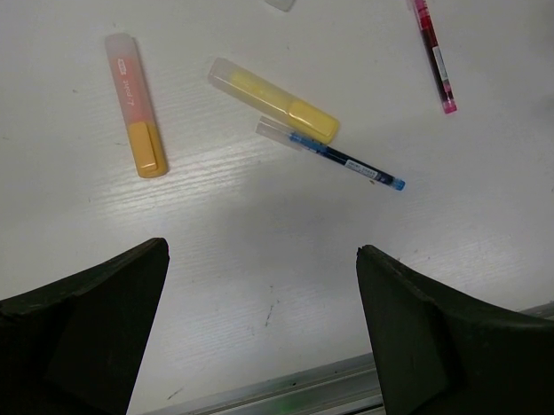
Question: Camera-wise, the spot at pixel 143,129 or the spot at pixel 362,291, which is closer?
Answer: Should be the spot at pixel 362,291.

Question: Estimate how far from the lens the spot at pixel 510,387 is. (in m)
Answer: The depth is 0.057 m.

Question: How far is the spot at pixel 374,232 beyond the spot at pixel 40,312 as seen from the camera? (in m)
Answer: The spot at pixel 374,232 is 0.249 m farther back.

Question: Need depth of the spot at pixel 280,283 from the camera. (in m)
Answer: Roughly 0.319 m from the viewpoint.

